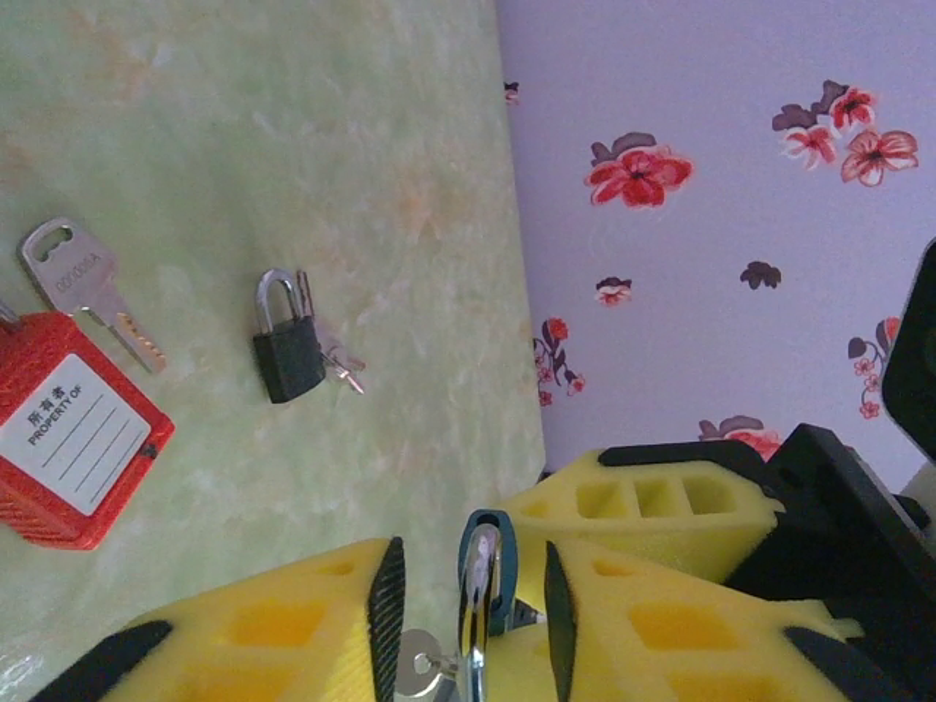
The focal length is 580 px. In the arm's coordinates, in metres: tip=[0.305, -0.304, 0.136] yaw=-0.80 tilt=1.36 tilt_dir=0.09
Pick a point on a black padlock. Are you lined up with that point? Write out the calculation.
Black padlock: at (285, 344)
Where the gripper would land, going straight down: (46, 529)
Error right in the image ≈ 0.080 m
Error up in the image ≈ 0.074 m
Image right, in the arm's axes = (cos(yaw), sin(yaw)) = (cos(-0.80), sin(-0.80)) = (0.697, -0.717)
Image up, in the arm's axes = (-sin(yaw), cos(yaw)) = (0.717, 0.697)
Move = error right × image right + error up × image up = 0.080 × (0.697, -0.717) + 0.074 × (0.717, 0.697) = (0.109, -0.006) m
Goal = tip + move = (0.305, -0.304) + (0.109, -0.006) = (0.414, -0.310) m
Length of the move = √(0.109² + (-0.006)²) = 0.109 m
Lined up (within 0.02 m)? 0.109 ≥ 0.02, so no
